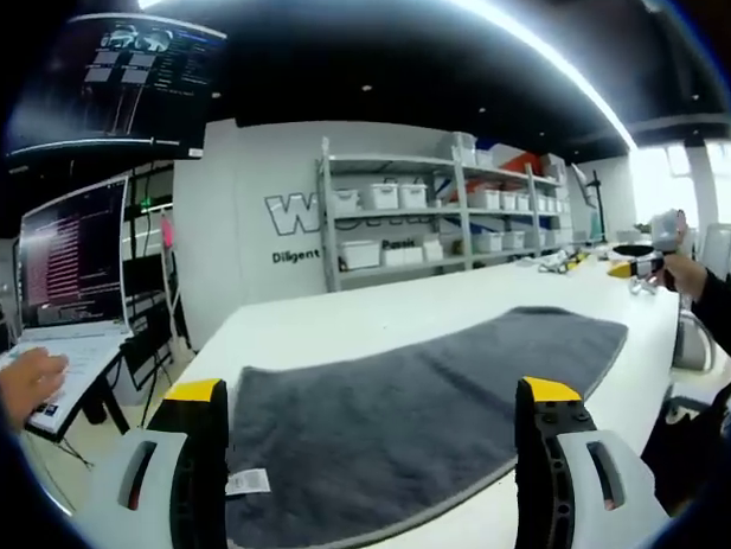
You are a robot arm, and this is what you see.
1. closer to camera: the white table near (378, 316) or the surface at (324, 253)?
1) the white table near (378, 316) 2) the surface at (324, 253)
1)
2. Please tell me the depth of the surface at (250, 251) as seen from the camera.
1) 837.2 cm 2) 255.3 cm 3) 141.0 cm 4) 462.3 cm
2)
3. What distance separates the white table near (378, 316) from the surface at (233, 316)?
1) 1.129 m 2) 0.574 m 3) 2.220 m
2)
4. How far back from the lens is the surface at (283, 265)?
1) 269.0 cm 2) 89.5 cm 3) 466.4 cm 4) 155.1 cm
1)
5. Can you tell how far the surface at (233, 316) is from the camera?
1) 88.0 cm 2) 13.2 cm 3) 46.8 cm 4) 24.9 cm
1)
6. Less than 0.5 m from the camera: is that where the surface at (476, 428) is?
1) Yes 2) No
1)
